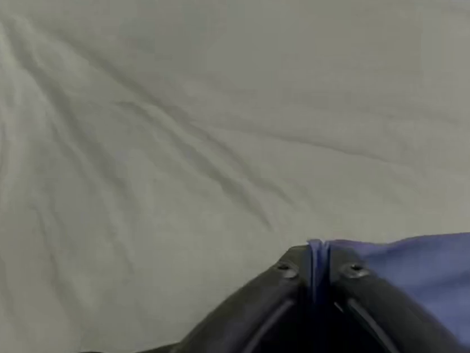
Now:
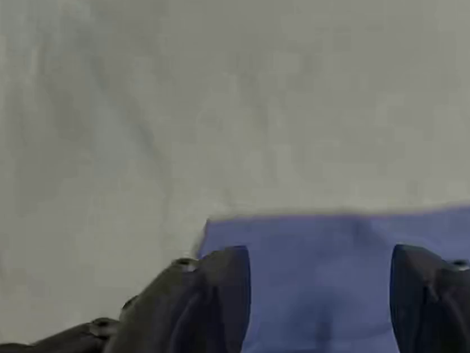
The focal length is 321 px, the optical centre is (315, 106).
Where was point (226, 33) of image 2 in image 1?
[222, 159]
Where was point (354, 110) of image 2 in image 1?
hidden
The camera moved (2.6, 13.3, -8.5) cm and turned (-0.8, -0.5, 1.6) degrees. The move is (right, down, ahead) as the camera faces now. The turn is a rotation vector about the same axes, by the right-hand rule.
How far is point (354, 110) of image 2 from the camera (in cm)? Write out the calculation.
Same point in image 1: hidden, so can't triangulate
Estimated depth ~ 29.9 cm
